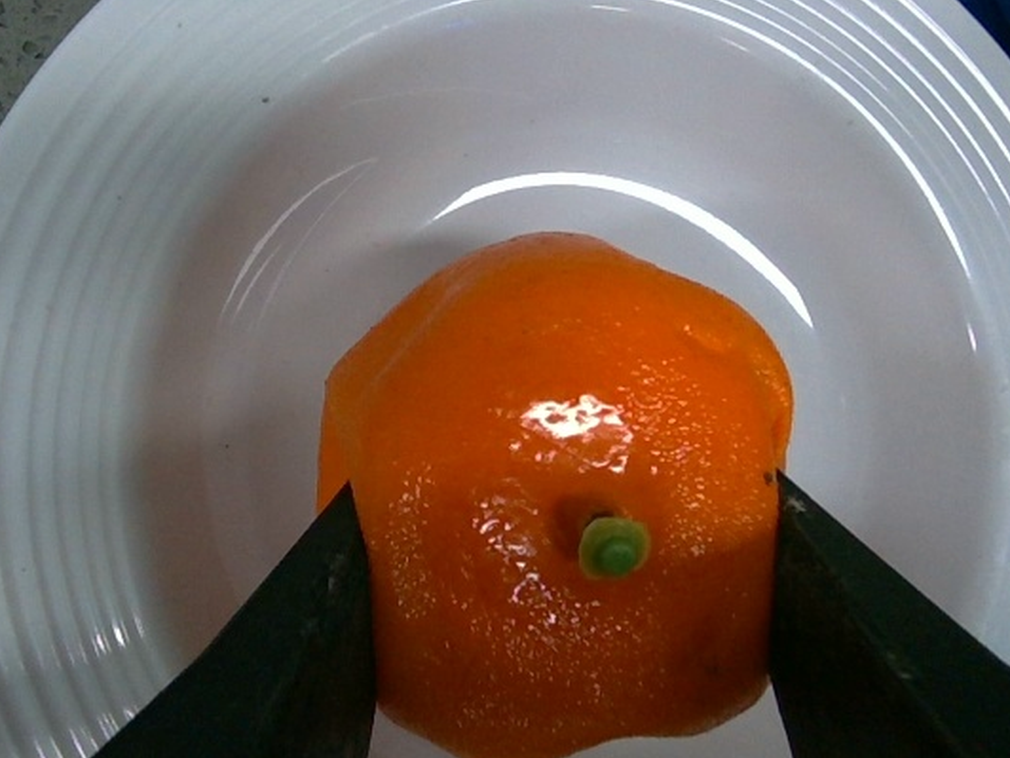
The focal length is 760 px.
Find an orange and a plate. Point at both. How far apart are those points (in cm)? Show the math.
Orange: pixel (557, 386), depth ~ 8.1 cm
Plate: pixel (336, 92), depth ~ 13.2 cm
Gap in the image plane ~ 6.0 cm
Depth gap = 13.2 - 8.1 = 5.1 cm
Distance = sqrt(gap in the image plane**2 + depth gap**2) = sqrt(6.0**2 + 5.1**2) = 7.9 cm
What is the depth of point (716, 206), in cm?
16.2
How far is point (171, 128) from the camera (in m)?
0.121
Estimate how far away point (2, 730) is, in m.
0.106
